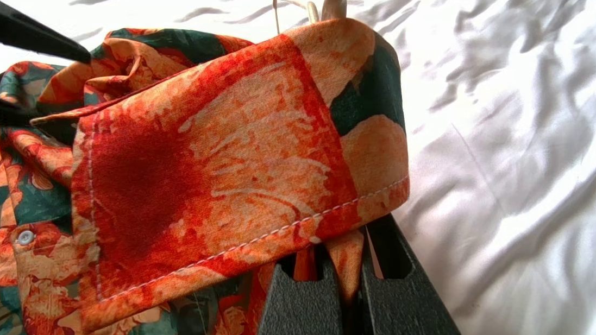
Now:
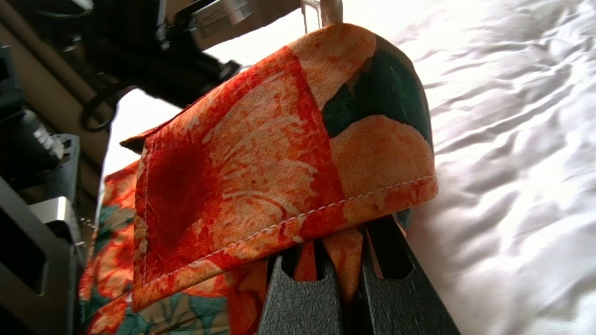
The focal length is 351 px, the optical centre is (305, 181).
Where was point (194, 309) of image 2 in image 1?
[7, 303]
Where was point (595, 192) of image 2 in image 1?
[436, 110]
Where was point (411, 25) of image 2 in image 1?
out of view
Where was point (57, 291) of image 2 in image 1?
out of view
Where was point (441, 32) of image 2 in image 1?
out of view
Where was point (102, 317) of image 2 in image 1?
out of view
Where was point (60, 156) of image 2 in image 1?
out of view
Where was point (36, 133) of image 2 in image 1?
out of view
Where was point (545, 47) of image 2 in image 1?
out of view
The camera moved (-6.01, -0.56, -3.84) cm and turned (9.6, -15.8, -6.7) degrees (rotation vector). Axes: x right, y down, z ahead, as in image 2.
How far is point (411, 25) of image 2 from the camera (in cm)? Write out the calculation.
Same point in image 1: out of view, so can't triangulate
Estimated depth ~ 58.9 cm
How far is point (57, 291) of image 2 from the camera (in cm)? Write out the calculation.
Same point in image 1: out of view, so can't triangulate
Estimated depth ~ 42.7 cm
